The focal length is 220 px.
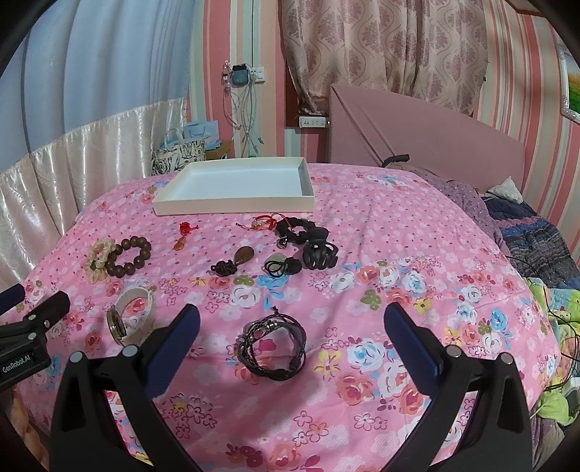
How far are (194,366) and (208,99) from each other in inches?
50.17

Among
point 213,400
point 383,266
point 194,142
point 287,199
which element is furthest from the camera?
point 194,142

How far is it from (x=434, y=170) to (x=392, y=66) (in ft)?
2.296

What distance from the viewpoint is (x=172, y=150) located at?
0.773 meters

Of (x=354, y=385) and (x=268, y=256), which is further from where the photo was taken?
(x=268, y=256)

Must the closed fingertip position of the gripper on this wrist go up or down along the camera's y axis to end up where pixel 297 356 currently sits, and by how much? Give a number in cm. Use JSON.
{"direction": "down", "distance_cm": 7.7}

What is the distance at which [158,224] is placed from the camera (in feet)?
1.288

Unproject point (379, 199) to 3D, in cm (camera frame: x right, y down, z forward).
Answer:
(19.2, -8.5, 45.4)

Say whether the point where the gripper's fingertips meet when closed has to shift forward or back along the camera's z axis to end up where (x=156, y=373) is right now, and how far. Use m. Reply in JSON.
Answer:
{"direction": "back", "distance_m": 0.069}

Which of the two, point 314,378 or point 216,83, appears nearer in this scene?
point 314,378

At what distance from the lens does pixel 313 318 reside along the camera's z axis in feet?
0.781

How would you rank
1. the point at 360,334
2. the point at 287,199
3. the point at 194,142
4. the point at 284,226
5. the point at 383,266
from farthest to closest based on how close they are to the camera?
the point at 194,142 → the point at 287,199 → the point at 284,226 → the point at 383,266 → the point at 360,334

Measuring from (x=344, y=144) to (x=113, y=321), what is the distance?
118.2cm

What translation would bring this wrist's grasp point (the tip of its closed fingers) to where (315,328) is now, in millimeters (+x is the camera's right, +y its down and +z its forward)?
(26, 60, 97)

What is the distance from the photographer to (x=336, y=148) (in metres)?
1.091

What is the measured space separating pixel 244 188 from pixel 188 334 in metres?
0.445

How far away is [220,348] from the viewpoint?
204mm

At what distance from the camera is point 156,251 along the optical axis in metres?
0.327

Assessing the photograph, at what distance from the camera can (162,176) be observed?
59.7 centimetres

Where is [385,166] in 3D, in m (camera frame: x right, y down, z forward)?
(0.522, -0.393, 1.104)

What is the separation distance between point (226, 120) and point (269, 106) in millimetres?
253

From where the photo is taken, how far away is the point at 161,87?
0.684 metres

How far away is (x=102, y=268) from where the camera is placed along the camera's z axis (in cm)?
27.0

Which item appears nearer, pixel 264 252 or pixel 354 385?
pixel 354 385

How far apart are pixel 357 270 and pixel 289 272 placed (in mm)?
95

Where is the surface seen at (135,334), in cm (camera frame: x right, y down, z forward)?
(-17.3, 10.8, 18.9)

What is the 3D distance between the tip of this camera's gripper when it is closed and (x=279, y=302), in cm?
13.4
